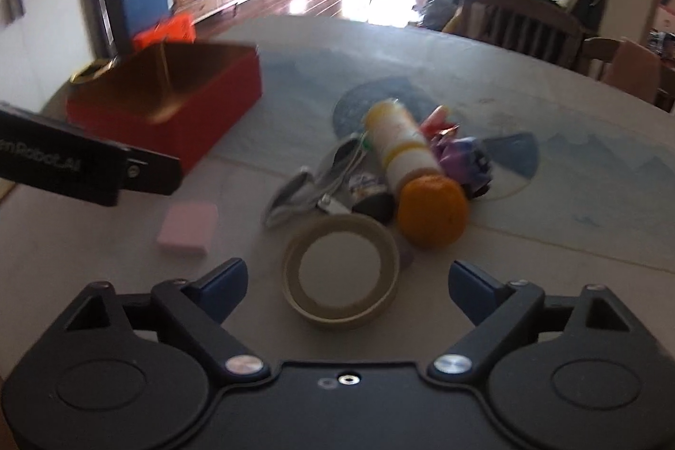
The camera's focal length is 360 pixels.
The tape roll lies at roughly 8 in from the camera.
